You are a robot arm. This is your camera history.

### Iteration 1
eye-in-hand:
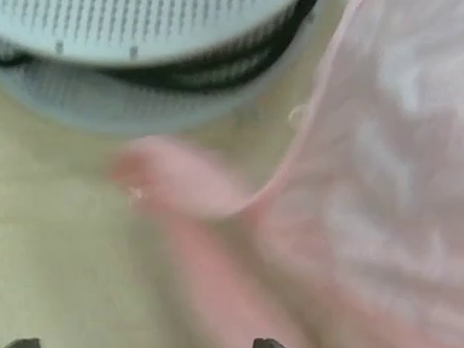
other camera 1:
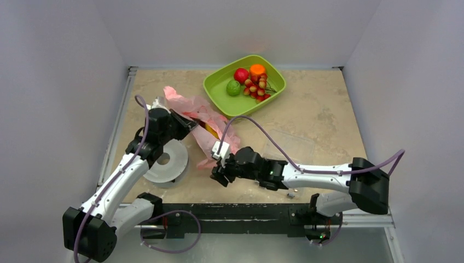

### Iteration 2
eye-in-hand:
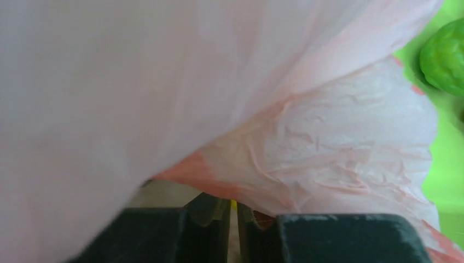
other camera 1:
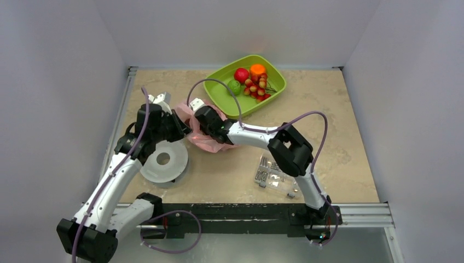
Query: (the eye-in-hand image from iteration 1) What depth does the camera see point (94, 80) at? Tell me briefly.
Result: 12.4 inches or so.
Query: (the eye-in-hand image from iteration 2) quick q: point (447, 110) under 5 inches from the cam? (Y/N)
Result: N
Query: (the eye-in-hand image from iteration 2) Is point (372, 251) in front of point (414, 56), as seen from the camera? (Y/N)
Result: Y
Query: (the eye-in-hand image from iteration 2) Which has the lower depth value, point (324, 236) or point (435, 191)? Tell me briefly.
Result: Going with point (324, 236).
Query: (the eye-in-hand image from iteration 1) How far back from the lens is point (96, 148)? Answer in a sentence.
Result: Its depth is about 11.9 inches.
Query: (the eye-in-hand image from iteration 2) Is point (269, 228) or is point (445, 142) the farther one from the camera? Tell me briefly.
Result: Point (445, 142), I'd say.
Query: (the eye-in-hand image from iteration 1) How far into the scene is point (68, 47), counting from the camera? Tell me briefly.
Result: Close to 9.7 inches.
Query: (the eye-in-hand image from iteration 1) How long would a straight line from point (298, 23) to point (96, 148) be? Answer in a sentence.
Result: They're about 4.5 inches apart.
